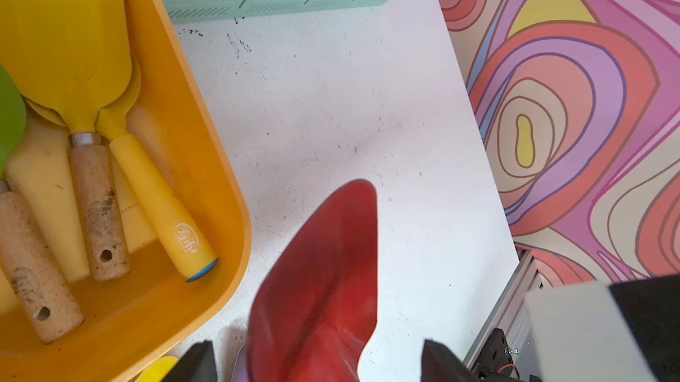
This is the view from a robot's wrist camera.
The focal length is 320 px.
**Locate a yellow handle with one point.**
(153, 194)

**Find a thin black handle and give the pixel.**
I don't see a thin black handle.

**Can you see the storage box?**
Yes.

